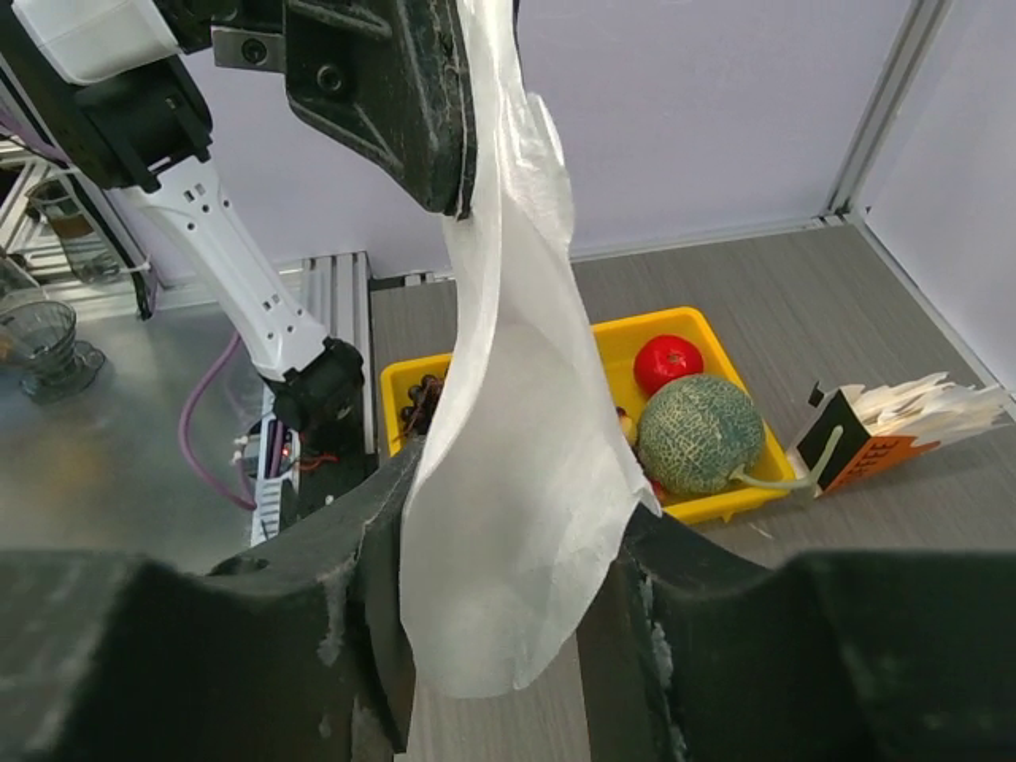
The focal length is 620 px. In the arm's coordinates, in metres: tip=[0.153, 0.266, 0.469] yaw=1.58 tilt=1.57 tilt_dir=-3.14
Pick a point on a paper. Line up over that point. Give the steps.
Paper: pixel (527, 491)
Spot straight below the gripper: (498, 455)
Offset right in the picture ≈ 0.006 m
Offset up in the picture ≈ -0.029 m
Picture right, in the arm's axes = (cos(yaw), sin(yaw)) = (cos(1.58), sin(1.58)) = (-0.009, 1.000)
Picture up, in the arm's axes = (-sin(yaw), cos(yaw)) = (-1.000, -0.009)
Move = offset right * picture right + offset up * picture up = 0.006 * (-0.009, 1.000) + (-0.029) * (-1.000, -0.009) = (0.029, 0.006) m
Goal = tip + move = (0.153, 0.266) + (0.029, 0.006) = (0.182, 0.272) m
Length of the move = sqrt(0.029^2 + 0.006^2) = 0.030 m
Lined up to begin with (within 0.02 m)? 0.030 >= 0.02, so no
